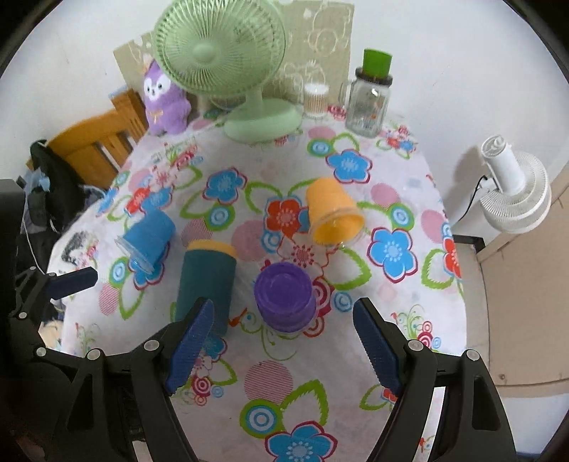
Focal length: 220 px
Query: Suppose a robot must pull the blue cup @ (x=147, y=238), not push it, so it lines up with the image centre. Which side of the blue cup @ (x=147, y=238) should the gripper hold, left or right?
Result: right
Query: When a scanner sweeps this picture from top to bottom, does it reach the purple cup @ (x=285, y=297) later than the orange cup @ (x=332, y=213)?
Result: yes
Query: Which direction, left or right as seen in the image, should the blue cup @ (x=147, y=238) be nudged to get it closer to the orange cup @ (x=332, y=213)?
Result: right
